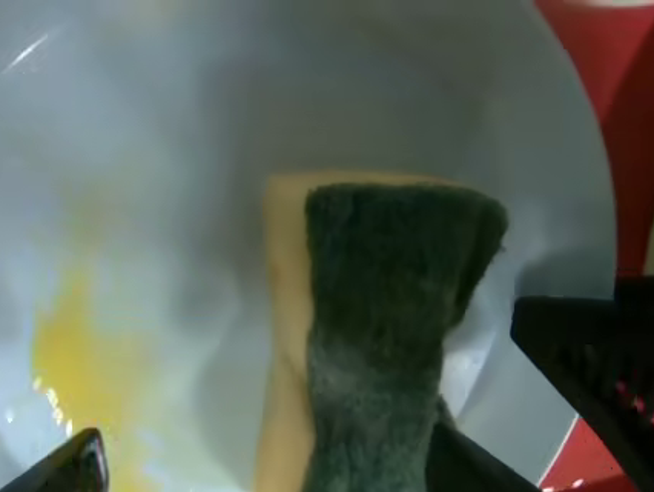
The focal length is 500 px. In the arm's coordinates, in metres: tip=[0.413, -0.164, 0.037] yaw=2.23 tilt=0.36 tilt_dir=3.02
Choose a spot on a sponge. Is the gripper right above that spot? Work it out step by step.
Sponge: at (383, 240)
Going straight down, the gripper lands at: (226, 373)
Gap right in the image ≈ 0.026 m
Gap up in the image ≈ 0.040 m
Image right, in the arm's axes = (cos(yaw), sin(yaw)) = (cos(2.23), sin(2.23)) = (-0.612, 0.790)
Image up, in the arm's axes = (-sin(yaw), cos(yaw)) = (-0.790, -0.612)
Move = gap right · image right + gap up · image up = 0.026 · (-0.612, 0.790) + 0.040 · (-0.790, -0.612) = (-0.048, -0.004) m
Target = tip + move = (0.413, -0.164) + (-0.048, -0.004) = (0.365, -0.168) m
Distance to move = √((-0.048)² + (-0.004)²) = 0.048 m
Lined up (within 0.02 m)? 0.048 ≥ 0.02, so no
